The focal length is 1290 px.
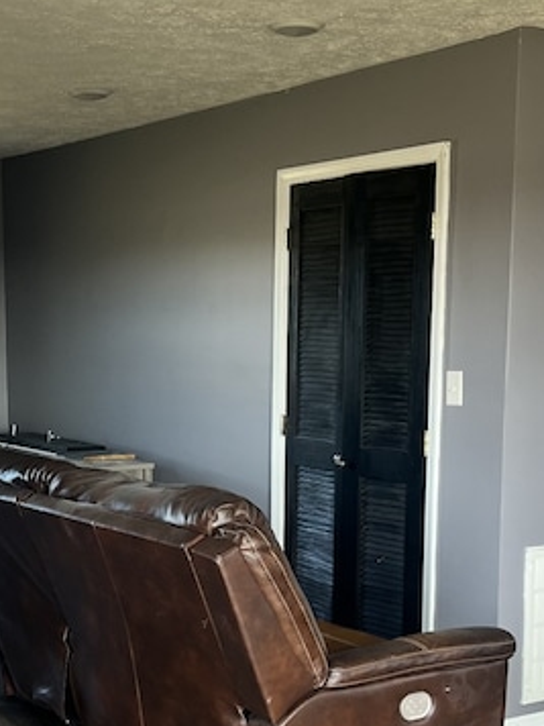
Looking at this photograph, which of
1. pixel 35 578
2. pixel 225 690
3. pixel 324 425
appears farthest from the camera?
pixel 324 425

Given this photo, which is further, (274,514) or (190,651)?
(274,514)

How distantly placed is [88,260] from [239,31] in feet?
9.59

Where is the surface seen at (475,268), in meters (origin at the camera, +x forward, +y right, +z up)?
(4.57, 0.70, 0.32)

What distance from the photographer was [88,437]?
24.0 feet

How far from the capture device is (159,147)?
657cm

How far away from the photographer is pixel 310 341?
554 cm

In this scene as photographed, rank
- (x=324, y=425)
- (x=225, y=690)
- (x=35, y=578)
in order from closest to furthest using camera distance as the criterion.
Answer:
(x=225, y=690) < (x=35, y=578) < (x=324, y=425)

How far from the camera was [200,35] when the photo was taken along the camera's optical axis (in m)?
4.57

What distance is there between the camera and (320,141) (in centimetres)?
541

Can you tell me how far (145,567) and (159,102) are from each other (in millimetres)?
3215

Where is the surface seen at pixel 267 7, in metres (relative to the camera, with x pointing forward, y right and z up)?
(4.15, -0.02, 1.09)

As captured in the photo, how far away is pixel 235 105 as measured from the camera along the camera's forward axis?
19.6 feet

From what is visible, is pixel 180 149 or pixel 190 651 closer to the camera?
pixel 190 651

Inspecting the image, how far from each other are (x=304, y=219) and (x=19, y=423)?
3.14 metres

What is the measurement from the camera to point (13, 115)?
20.7 feet

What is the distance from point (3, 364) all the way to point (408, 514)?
154 inches

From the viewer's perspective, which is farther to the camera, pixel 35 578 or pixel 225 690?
pixel 35 578

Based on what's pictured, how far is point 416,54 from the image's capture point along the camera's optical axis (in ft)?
15.9

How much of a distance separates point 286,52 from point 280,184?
903 mm

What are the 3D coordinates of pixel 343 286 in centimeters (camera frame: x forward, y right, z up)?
(531, 28, 30)

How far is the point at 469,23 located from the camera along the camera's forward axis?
4344mm

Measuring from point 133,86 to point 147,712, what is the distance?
2.88 meters
